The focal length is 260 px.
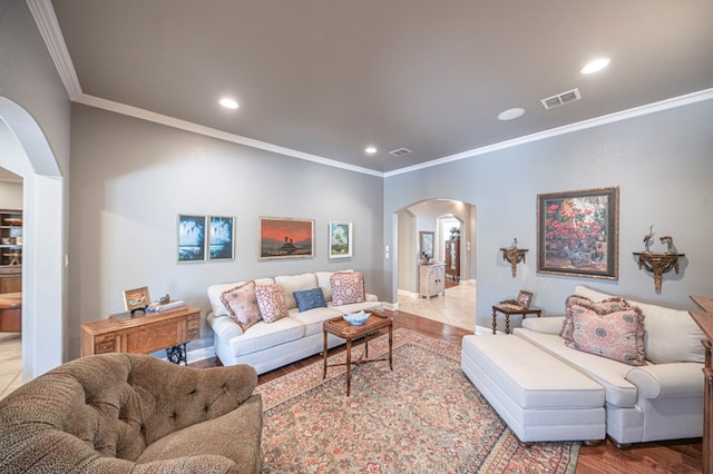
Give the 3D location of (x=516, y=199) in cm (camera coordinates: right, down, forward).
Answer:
(230, -54, 375)

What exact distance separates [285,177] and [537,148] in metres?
3.65

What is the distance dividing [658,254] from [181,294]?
534 centimetres

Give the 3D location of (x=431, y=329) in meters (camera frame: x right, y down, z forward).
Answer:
(1.24, 1.54, 4.30)

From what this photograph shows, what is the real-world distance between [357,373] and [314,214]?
8.60 feet

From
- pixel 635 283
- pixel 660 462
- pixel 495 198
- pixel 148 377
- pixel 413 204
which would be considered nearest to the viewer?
pixel 148 377

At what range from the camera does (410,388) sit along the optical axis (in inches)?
103

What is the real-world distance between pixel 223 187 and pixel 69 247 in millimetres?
1596

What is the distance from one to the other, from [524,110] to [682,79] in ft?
3.89

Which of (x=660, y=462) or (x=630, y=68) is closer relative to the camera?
(x=660, y=462)

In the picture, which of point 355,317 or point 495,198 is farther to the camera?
point 495,198

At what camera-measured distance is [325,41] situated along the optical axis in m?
1.88

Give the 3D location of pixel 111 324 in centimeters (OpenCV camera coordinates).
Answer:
(-224, 80, 238)

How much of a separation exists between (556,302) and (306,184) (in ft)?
13.1

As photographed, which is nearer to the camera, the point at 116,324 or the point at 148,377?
the point at 148,377

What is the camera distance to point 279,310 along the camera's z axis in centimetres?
327

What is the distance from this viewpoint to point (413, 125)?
3232 millimetres

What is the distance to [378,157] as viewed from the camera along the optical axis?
453 centimetres

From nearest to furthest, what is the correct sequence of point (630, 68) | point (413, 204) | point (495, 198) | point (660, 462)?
point (660, 462), point (630, 68), point (495, 198), point (413, 204)

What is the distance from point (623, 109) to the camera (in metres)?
2.85

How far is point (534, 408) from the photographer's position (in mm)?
1892

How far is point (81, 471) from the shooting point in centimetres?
81

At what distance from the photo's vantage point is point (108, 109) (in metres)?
2.73
